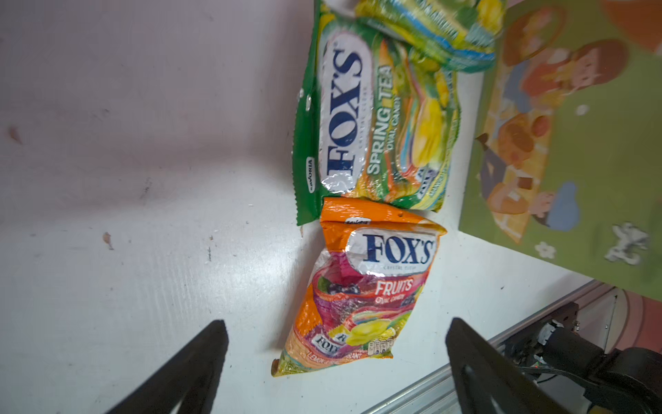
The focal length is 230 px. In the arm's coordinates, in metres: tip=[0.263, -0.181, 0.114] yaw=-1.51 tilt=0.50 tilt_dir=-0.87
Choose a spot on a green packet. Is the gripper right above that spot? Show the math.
Green packet: pixel (378, 124)
Spot straight below the gripper: (279, 250)
Offset right in the picture ≈ 0.065 m
Offset up in the picture ≈ 0.089 m
Picture right, in the arm's axes = (cos(yaw), sin(yaw)) = (cos(-1.51), sin(-1.51)) = (0.061, -0.998)
Picture up, in the arm's axes = (-sin(yaw), cos(yaw)) = (0.998, 0.061)
Move = offset right × picture right + offset up × picture up = 0.065 × (0.061, -0.998) + 0.089 × (0.998, 0.061) = (0.093, -0.059) m
Goal = tip + move = (0.263, -0.181) + (0.093, -0.059) = (0.356, -0.240) m
Distance to move = √(0.093² + (-0.059)²) = 0.110 m
Lined up (within 0.02 m)? 0.110 ≥ 0.02, so no
